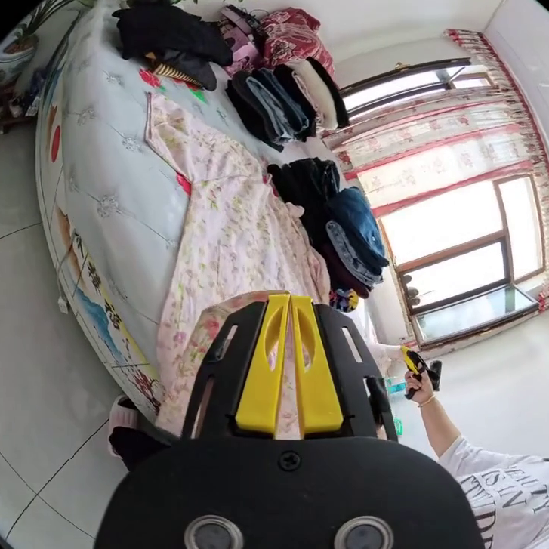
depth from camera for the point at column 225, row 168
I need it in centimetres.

49.9 centimetres

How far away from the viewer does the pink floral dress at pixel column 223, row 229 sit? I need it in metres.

0.392 metres

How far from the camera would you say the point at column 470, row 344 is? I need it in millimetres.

1495 millimetres

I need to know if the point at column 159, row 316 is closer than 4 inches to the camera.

no

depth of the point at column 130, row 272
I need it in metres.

0.237 metres

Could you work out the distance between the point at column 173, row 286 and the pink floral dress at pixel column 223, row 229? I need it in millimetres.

165 millimetres

